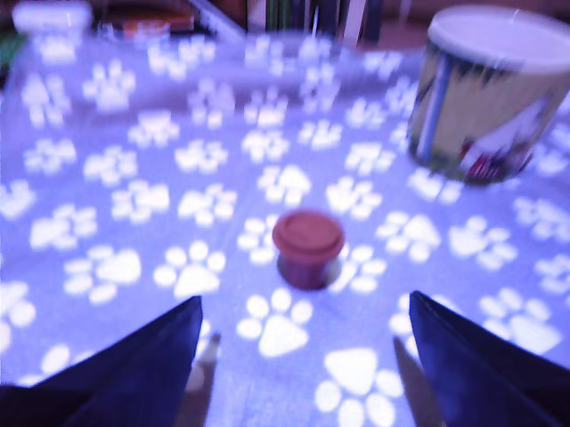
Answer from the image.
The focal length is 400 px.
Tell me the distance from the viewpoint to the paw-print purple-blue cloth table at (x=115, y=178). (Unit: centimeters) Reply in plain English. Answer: The paw-print purple-blue cloth table at (x=115, y=178) sits 24.0 cm from the camera.
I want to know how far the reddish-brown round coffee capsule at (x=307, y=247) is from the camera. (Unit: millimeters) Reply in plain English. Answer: The depth of the reddish-brown round coffee capsule at (x=307, y=247) is 163 mm.
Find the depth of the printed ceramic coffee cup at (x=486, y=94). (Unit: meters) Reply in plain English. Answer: The printed ceramic coffee cup at (x=486, y=94) sits 0.206 m from the camera.
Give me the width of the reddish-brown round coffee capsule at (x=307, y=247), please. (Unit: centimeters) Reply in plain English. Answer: The span of the reddish-brown round coffee capsule at (x=307, y=247) from edge to edge is 2.8 cm.
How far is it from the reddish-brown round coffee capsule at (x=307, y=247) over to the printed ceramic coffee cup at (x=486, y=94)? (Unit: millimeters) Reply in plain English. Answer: The distance from the reddish-brown round coffee capsule at (x=307, y=247) to the printed ceramic coffee cup at (x=486, y=94) is 127 mm.
